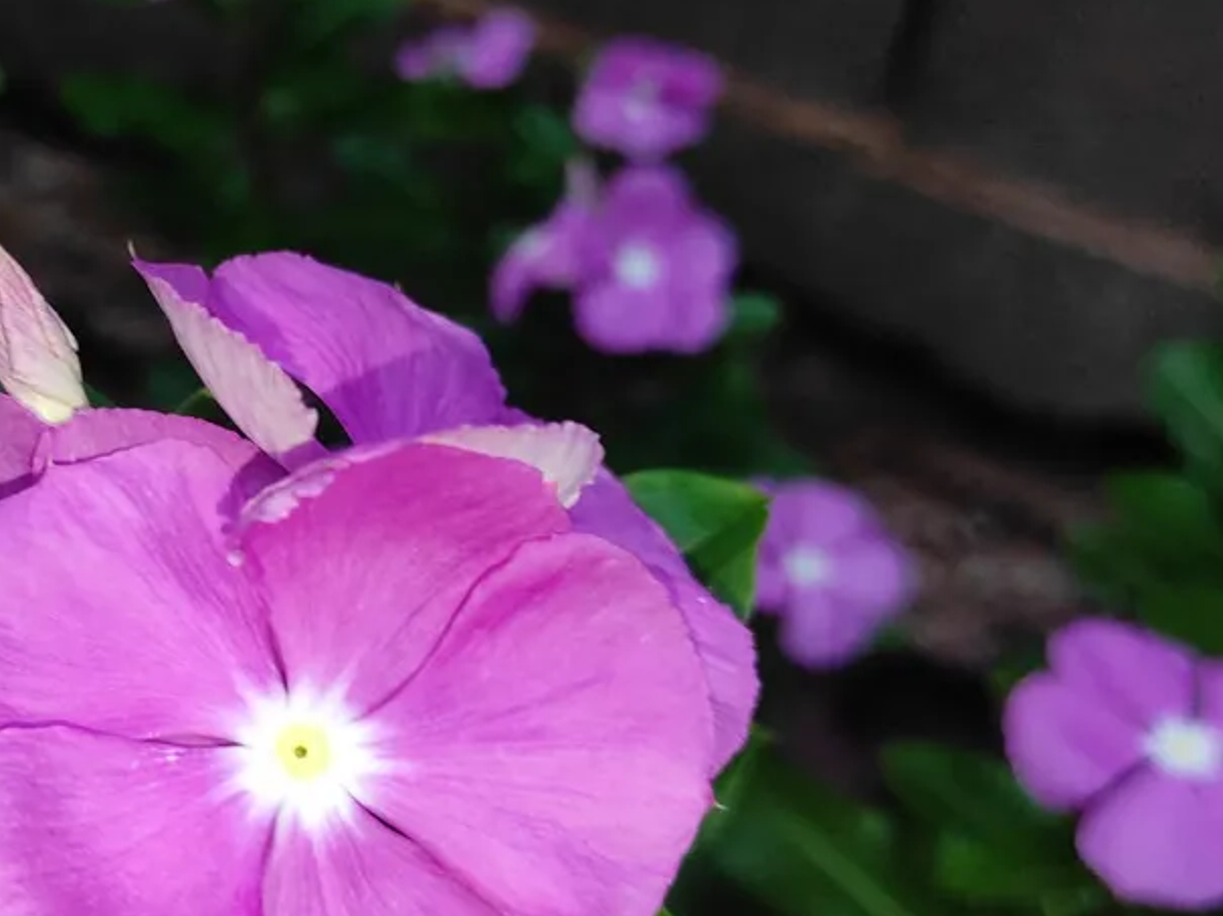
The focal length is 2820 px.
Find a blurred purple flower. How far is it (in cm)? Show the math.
Location: (653, 267)
Endpoints: (649, 352), (660, 166)
Apparent span = √((660 − 649)² + (352 − 166)²) = 186 px
Actual span ≈ 3.6 cm
Depth = focal length × actual span ÷ apparent span = 2820 × 3.6 ÷ 186 = 54.6 cm
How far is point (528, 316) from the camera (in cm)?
57.3
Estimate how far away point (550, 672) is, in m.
0.292
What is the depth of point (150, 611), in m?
0.295
